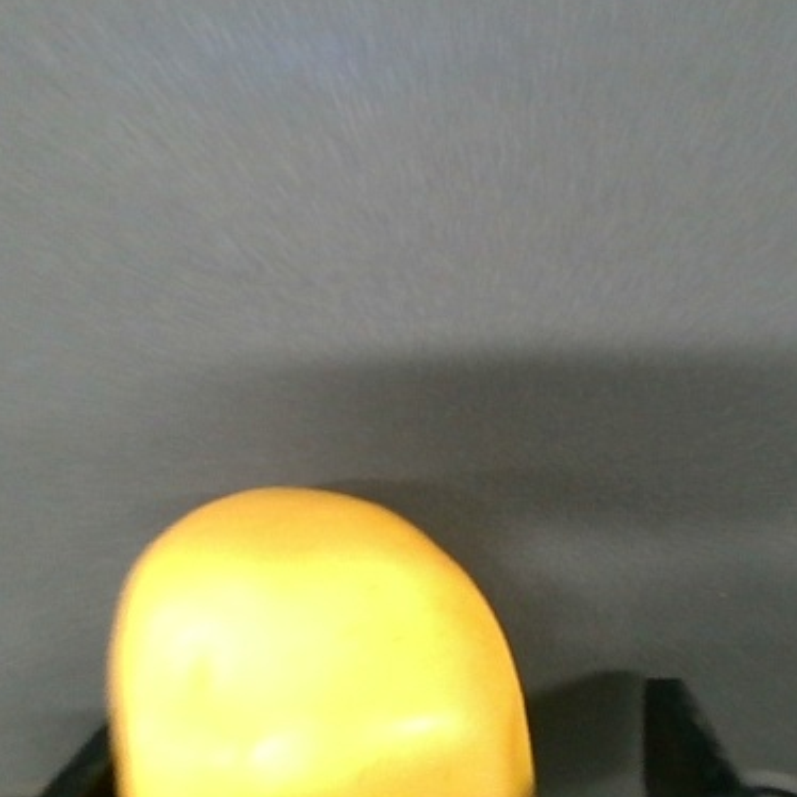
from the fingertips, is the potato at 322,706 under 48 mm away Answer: no
